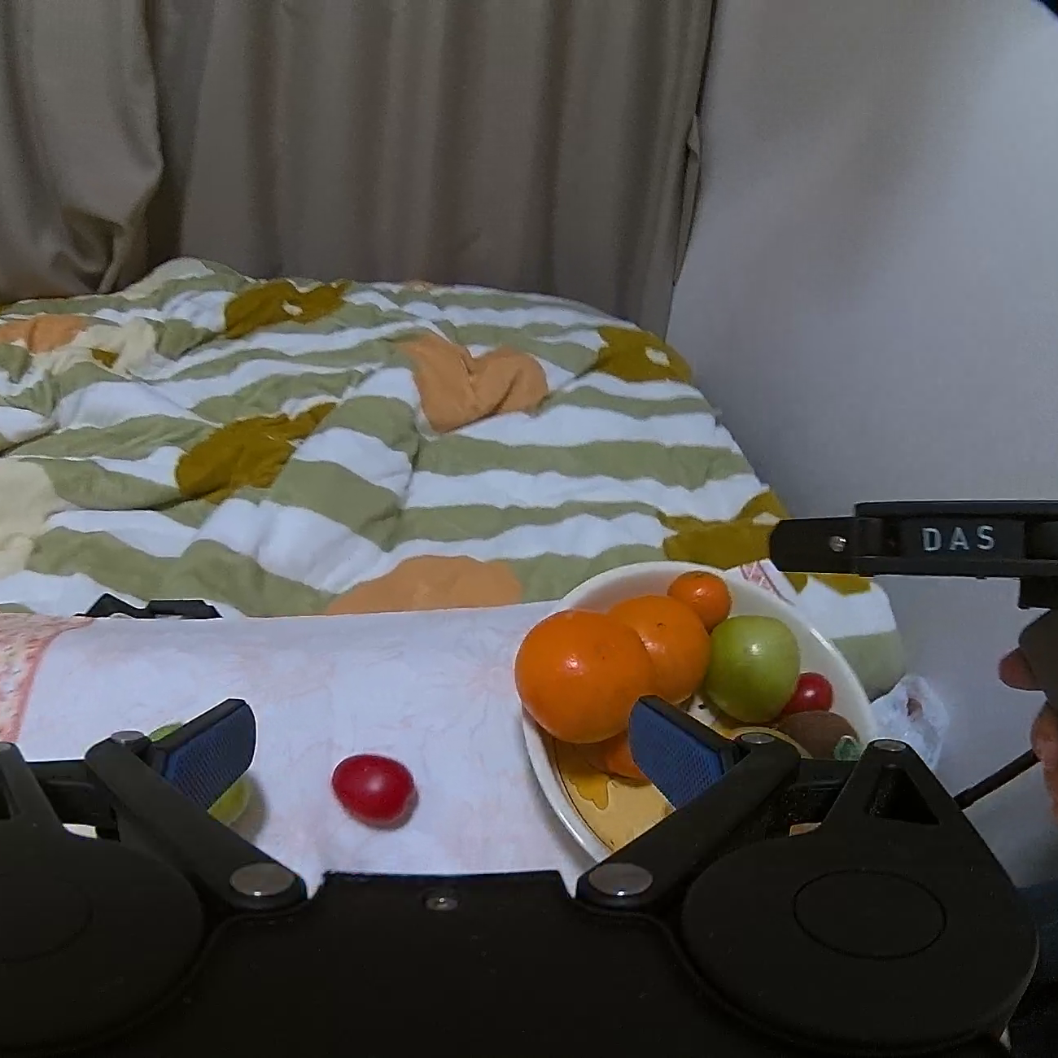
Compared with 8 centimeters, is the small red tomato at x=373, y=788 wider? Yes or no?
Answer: no
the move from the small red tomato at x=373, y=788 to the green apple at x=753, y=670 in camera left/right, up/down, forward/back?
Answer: right by 18.3 centimeters, up by 4.1 centimeters and forward by 3.1 centimeters
